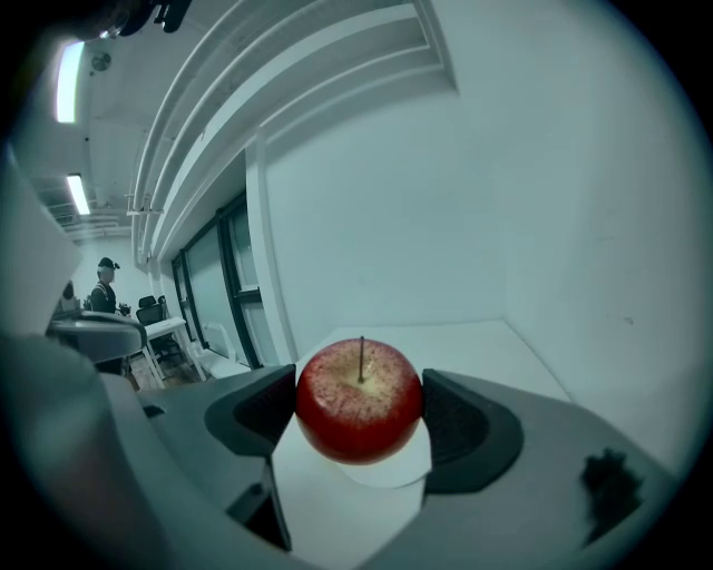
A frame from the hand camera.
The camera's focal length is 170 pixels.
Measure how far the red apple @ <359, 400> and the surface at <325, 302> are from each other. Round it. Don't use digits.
Sixty-three centimetres
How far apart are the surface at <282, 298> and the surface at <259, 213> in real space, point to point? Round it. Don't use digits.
Forty-two centimetres
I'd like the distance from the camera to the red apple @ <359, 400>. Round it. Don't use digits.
Seven centimetres
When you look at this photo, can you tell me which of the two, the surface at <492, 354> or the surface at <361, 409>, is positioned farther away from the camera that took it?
The surface at <492, 354>
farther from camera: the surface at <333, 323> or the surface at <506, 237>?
The surface at <333, 323>
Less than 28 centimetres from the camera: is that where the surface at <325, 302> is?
No
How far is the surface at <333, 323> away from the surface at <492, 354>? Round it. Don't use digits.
Fifty-six centimetres
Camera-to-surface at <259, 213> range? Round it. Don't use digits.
Sixty-eight centimetres
